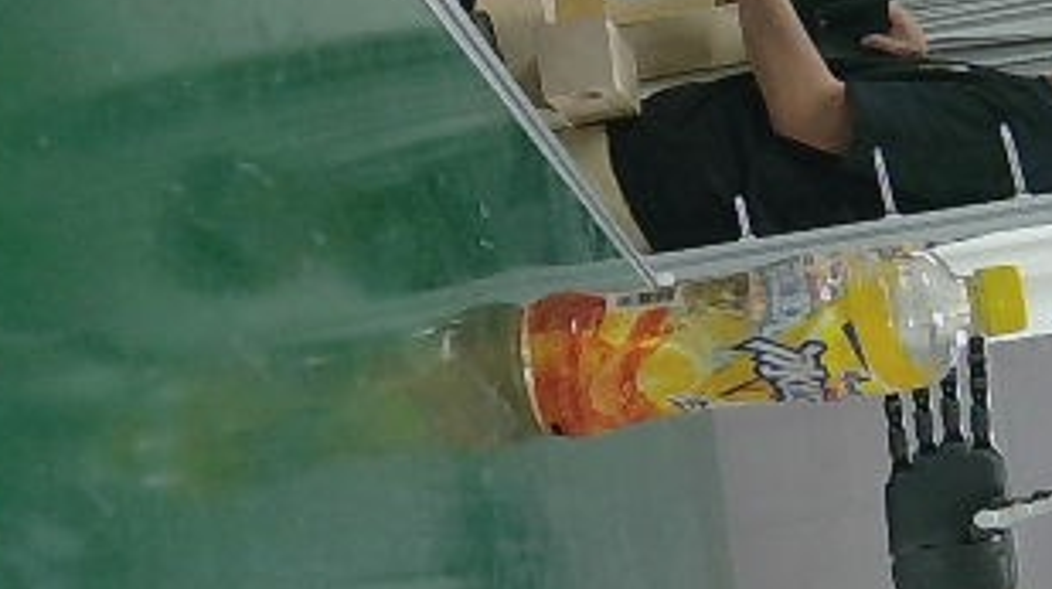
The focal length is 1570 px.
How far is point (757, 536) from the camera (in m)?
1.74
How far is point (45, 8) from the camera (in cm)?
28.2
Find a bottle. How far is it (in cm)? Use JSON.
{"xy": [658, 352], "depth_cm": 68.6}
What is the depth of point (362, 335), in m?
0.45
